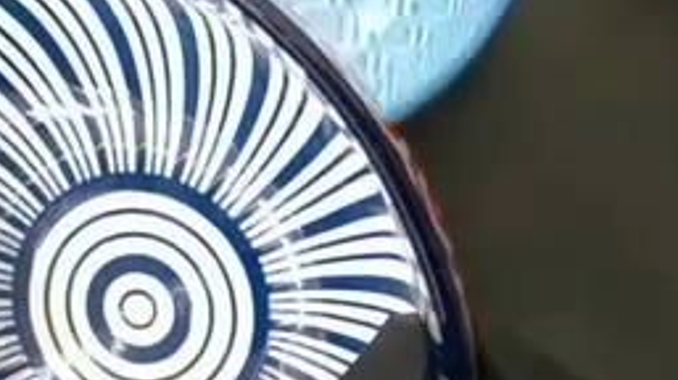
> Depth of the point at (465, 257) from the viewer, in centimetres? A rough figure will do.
~23cm
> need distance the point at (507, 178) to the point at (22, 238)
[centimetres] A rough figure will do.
~14cm
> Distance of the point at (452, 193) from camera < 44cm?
yes
